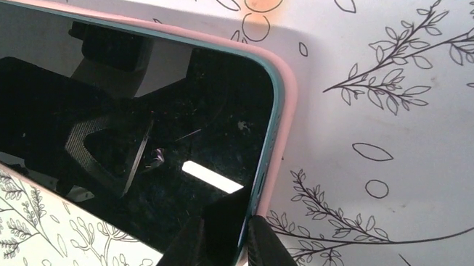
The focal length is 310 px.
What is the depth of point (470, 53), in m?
0.080
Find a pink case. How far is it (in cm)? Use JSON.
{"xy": [59, 6], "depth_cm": 13.1}
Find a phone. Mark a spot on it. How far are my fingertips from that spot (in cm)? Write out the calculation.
Where the fingertips would meet: at (230, 236), depth ≈ 9.5 cm
Phone: at (127, 109), depth ≈ 11.8 cm
Forward = object depth − fingertip depth = 11.8 − 9.5 = 2.3 cm
Right of the fingertips ≈ -3.9 cm
Down from the fingertips ≈ -4.0 cm
Distance = √(forward² + right² + down²) = √(2.3² + (-3.9)² + (-4.0)²) = 6.0 cm
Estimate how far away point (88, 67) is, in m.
0.122
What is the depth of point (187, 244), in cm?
7.4
